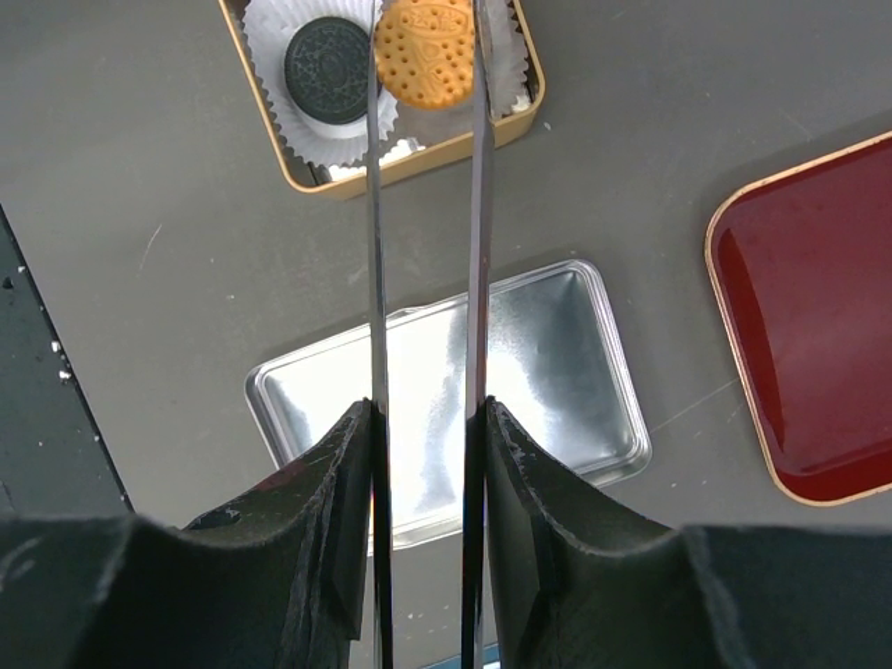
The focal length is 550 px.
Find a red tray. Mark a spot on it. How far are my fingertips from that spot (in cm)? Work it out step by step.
Where the fingertips would meet: at (432, 413), depth ≈ 14.9 cm
Red tray: at (800, 243), depth ≈ 26.9 cm
Ahead = object depth - fingertip depth = 26.9 - 14.9 = 12.0 cm
Right of the fingertips ≈ 18.0 cm
Down from the fingertips ≈ -6.8 cm
Straight-line distance = √(ahead² + right² + down²) = √(12.0² + 18.0² + (-6.8)²) = 22.7 cm
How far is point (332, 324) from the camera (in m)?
0.290
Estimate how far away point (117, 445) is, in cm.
30.7
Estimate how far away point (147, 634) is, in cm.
3.1
